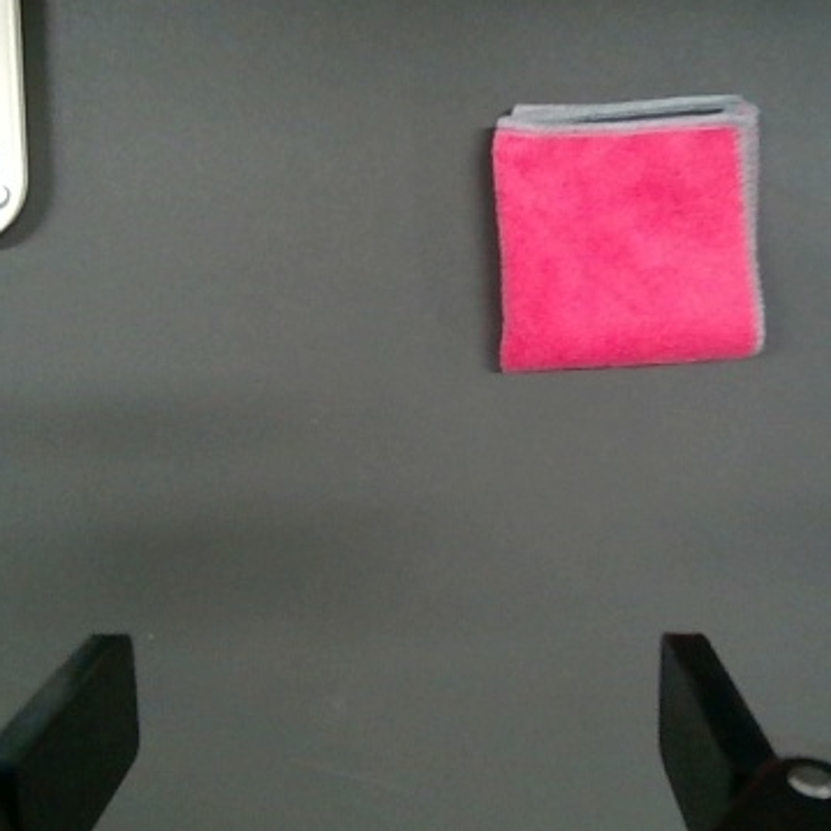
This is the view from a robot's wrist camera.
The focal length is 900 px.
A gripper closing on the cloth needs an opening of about 11.8 cm.
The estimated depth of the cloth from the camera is 40.9 cm.
